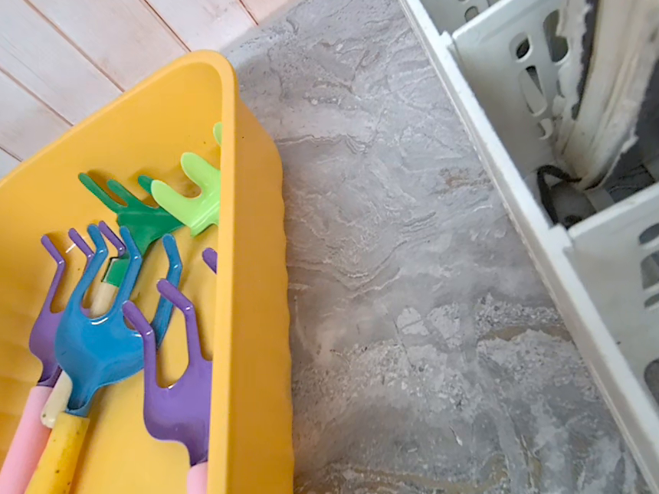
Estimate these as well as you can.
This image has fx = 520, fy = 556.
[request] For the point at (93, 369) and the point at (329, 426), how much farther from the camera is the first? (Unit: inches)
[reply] roughly 3.0 inches
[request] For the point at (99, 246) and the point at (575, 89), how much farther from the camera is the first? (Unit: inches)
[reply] roughly 8.9 inches
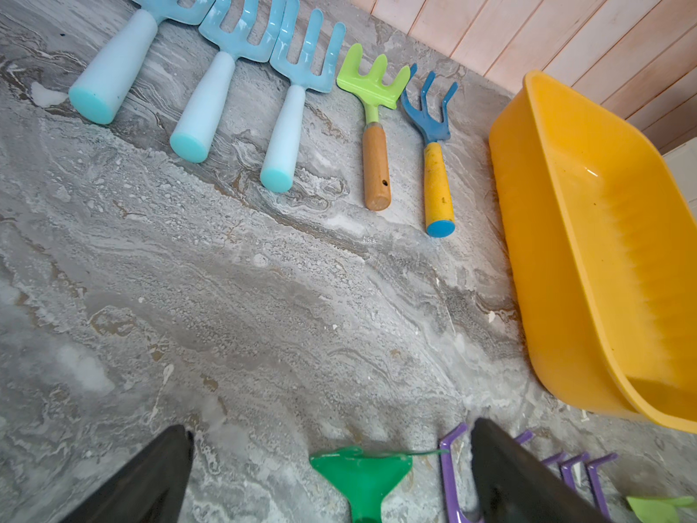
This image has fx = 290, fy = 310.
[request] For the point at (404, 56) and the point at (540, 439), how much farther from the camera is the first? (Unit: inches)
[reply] roughly 5.7 inches
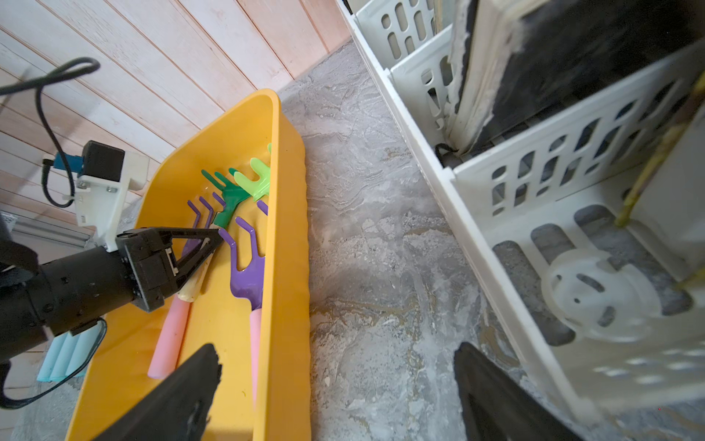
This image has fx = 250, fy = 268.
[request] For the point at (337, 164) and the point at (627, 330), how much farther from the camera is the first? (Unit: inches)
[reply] roughly 6.4 inches
